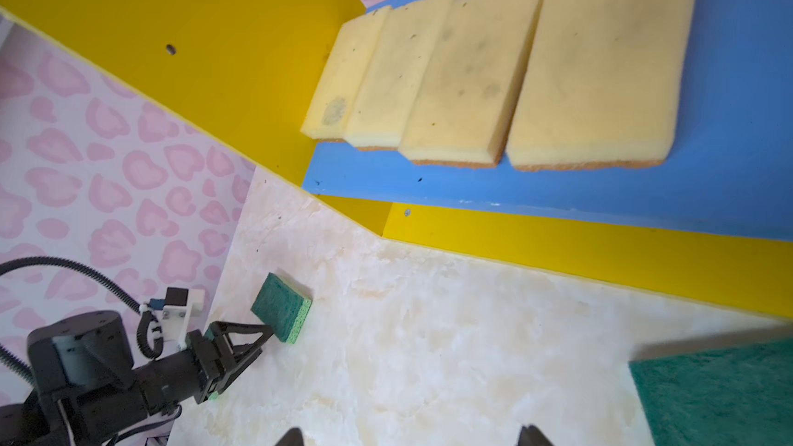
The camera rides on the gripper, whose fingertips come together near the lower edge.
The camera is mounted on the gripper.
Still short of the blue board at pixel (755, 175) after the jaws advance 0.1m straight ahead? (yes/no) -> no
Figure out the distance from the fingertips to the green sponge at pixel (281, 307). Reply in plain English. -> Distance from the fingertips to the green sponge at pixel (281, 307): 0.440m.
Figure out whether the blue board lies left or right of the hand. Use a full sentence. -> Measured against the claw, the blue board lies right.
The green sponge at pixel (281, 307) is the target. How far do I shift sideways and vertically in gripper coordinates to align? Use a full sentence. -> Move the gripper 0.197m to the left and 0.184m down.
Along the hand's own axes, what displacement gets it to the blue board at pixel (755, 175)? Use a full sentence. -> Using the gripper's own axes, the move from the fingertips to the blue board at pixel (755, 175) is 0.140m to the right, 0.063m up and 0.063m forward.
